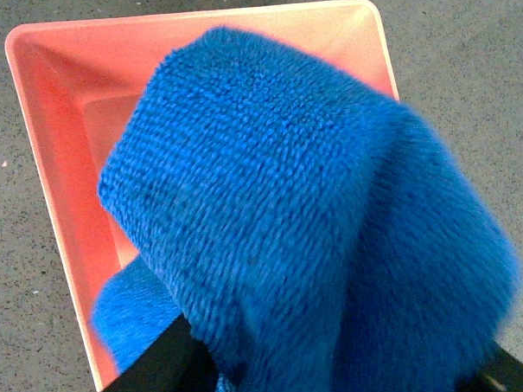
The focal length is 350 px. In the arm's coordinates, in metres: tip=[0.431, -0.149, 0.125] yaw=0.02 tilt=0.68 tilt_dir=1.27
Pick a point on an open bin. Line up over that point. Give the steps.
Open bin: pixel (58, 152)
Spot straight below the gripper: (301, 285)
Gap right in the image ≈ -0.116 m
Gap up in the image ≈ 0.071 m
Image right, in the arm's axes = (cos(yaw), sin(yaw)) = (cos(0.02), sin(0.02)) = (1.000, 0.020)
Image up, in the arm's axes = (-sin(yaw), cos(yaw)) = (-0.020, 1.000)
Move = gap right × image right + gap up × image up = -0.116 × (1.000, 0.020) + 0.071 × (-0.020, 1.000) = (-0.117, 0.069) m
New position = tip + move = (0.431, -0.149) + (-0.117, 0.069) = (0.314, -0.080) m
Distance to move = √((-0.117)² + 0.069²) = 0.136 m
Already lined up (within 0.02 m)? 0.136 ≥ 0.02, so no
